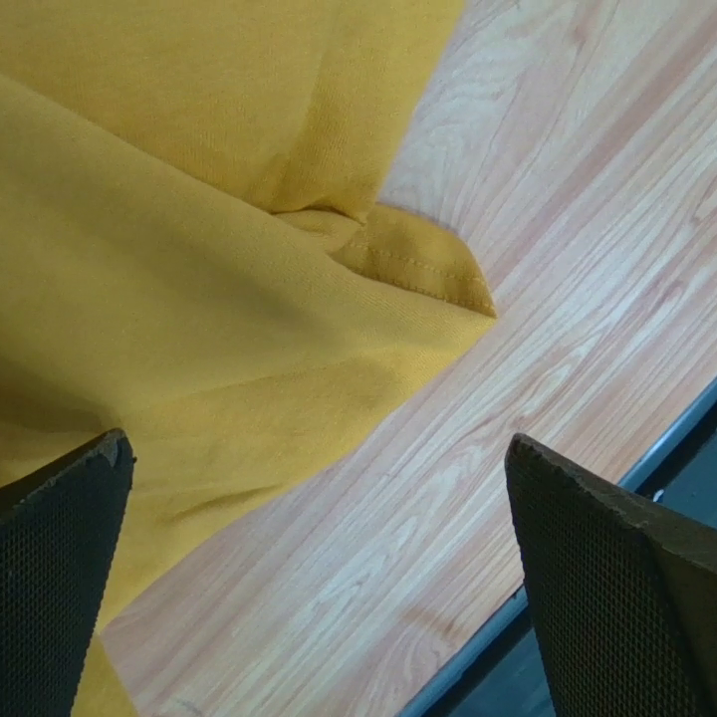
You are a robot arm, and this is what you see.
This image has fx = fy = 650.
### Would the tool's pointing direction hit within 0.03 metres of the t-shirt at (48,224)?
nope

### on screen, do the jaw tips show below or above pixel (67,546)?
above

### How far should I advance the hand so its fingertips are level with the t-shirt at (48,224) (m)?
0.029 metres

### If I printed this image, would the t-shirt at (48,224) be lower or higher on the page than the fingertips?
higher

